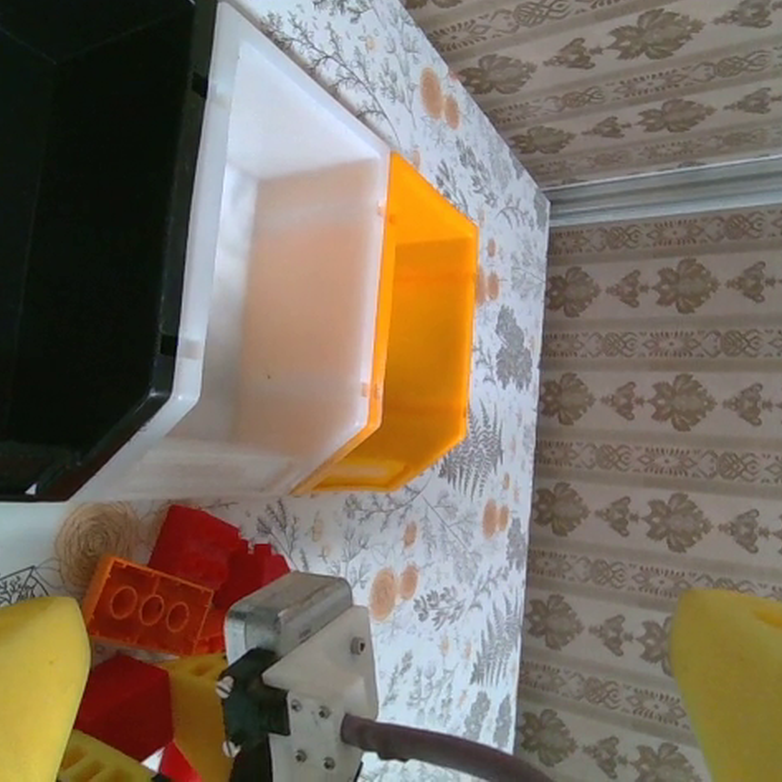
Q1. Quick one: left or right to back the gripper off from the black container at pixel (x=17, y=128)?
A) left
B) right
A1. B

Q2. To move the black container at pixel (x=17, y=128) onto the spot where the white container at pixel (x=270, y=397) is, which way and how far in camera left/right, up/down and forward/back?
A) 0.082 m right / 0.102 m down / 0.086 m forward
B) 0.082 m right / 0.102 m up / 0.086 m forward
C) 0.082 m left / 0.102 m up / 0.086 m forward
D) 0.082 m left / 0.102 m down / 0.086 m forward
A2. A

